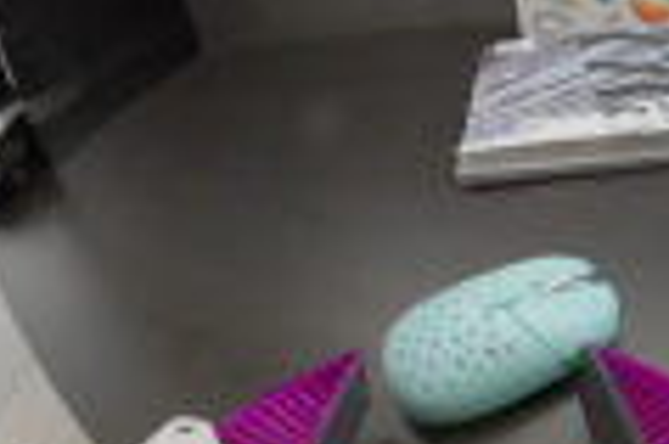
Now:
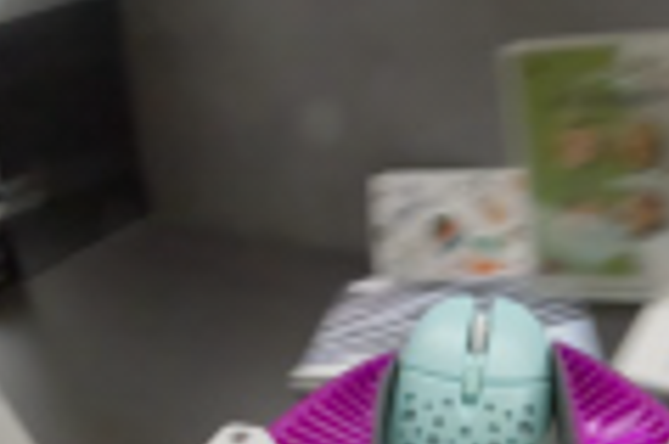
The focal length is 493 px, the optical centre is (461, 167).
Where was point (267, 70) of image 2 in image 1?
out of view
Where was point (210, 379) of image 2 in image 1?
[307, 199]
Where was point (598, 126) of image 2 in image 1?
out of view
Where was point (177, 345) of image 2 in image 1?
[251, 169]
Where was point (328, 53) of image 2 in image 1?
out of view
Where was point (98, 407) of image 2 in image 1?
[138, 284]
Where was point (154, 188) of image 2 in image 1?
[204, 22]
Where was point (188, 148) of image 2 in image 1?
out of view
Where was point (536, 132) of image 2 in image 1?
out of view
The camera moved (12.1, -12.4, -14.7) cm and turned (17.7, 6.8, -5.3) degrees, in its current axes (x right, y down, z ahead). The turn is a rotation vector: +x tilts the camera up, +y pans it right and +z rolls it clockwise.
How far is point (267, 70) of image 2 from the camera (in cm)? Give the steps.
In image 1: out of view, so can't triangulate
Estimated depth: about 76.6 cm
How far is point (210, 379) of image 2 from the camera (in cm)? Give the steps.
In image 1: (307, 199)
Lens distortion: too large to triangulate
Estimated depth: about 47.2 cm
